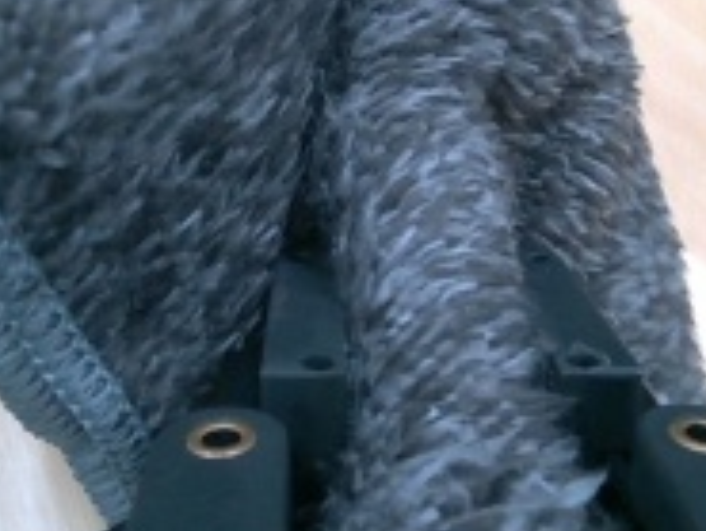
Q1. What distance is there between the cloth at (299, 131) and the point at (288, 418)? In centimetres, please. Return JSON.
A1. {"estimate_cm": 3.2}

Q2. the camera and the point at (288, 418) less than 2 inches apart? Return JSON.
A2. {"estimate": false}

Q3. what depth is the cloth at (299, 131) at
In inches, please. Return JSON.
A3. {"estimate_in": 3.6}

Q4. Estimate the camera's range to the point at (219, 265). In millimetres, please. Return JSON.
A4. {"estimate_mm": 92}

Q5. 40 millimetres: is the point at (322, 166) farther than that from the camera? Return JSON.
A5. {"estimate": true}

